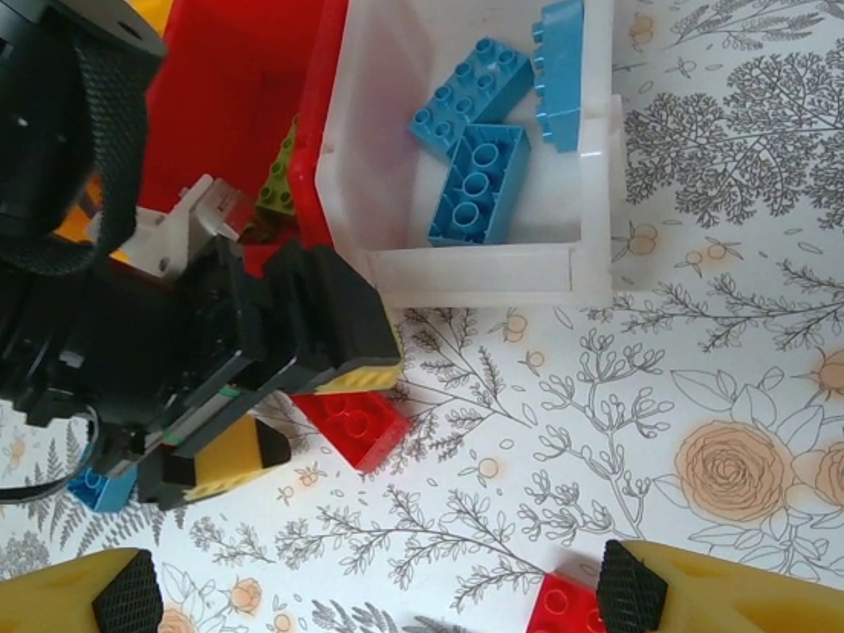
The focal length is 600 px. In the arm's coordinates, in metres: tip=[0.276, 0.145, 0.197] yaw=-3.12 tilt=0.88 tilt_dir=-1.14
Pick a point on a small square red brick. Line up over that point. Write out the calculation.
Small square red brick: pixel (566, 621)
Spot straight below the gripper: (568, 562)
Gap right in the image ≈ 0.000 m
Gap up in the image ≈ -0.021 m
Image right, in the arm's axes = (cos(yaw), sin(yaw)) = (cos(-3.12), sin(-3.12)) = (-1.000, -0.022)
Image up, in the arm's axes = (-sin(yaw), cos(yaw)) = (0.022, -1.000)
Move = gap right × image right + gap up × image up = 0.000 × (-1.000, -0.022) + (-0.021) × (0.022, -1.000) = (0.000, 0.021) m
Target = tip + move = (0.276, 0.145) + (0.000, 0.021) = (0.276, 0.166) m
Distance to move = √(0.000² + 0.021²) = 0.021 m
Lined up already (within 0.02 m)? 0.021 ≥ 0.02, so no
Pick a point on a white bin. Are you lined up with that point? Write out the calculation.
White bin: pixel (474, 269)
Spot straight below the gripper: (568, 562)
Gap right in the image ≈ -0.016 m
Gap up in the image ≈ 0.120 m
Image right, in the arm's axes = (cos(yaw), sin(yaw)) = (cos(-3.12), sin(-3.12)) = (-1.000, -0.022)
Image up, in the arm's axes = (-sin(yaw), cos(yaw)) = (0.022, -1.000)
Move = gap right × image right + gap up × image up = -0.016 × (-1.000, -0.022) + 0.120 × (0.022, -1.000) = (0.019, -0.120) m
Target = tip + move = (0.276, 0.145) + (0.019, -0.120) = (0.295, 0.025) m
Distance to move = √(0.019² + (-0.120)²) = 0.121 m
Lined up (within 0.02 m)? 0.121 ≥ 0.02, so no
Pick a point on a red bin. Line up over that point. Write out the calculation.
Red bin: pixel (237, 116)
Spot straight below the gripper: (568, 562)
Gap right in the image ≈ -0.169 m
Gap up in the image ≈ 0.278 m
Image right, in the arm's axes = (cos(yaw), sin(yaw)) = (cos(-3.12), sin(-3.12)) = (-1.000, -0.022)
Image up, in the arm's axes = (-sin(yaw), cos(yaw)) = (0.022, -1.000)
Move = gap right × image right + gap up × image up = -0.169 × (-1.000, -0.022) + 0.278 × (0.022, -1.000) = (0.175, -0.274) m
Target = tip + move = (0.276, 0.145) + (0.175, -0.274) = (0.451, -0.129) m
Distance to move = √(0.175² + (-0.274)²) = 0.325 m
Lined up already (within 0.02 m)? 0.325 ≥ 0.02, so no
